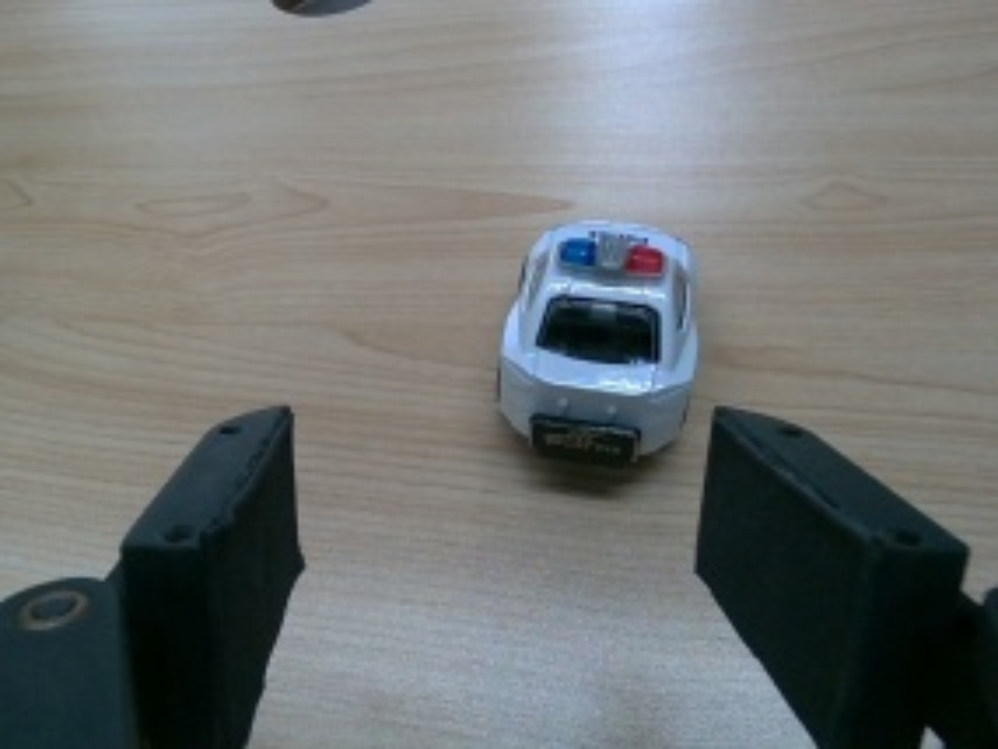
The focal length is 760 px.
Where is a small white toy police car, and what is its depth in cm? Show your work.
Pixel: (600, 344)
Endpoints: (505, 324), (695, 355)
Apparent size = √((695 - 505)² + (355 - 324)²) = 193 px
Physical size ≈ 3.9 cm
Depth = focal length · physical size / apparent size = 760 · 3.9 / 193 = 15.4 cm
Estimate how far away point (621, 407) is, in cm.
14.9
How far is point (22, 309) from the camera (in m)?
0.22
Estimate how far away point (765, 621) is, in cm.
8.6
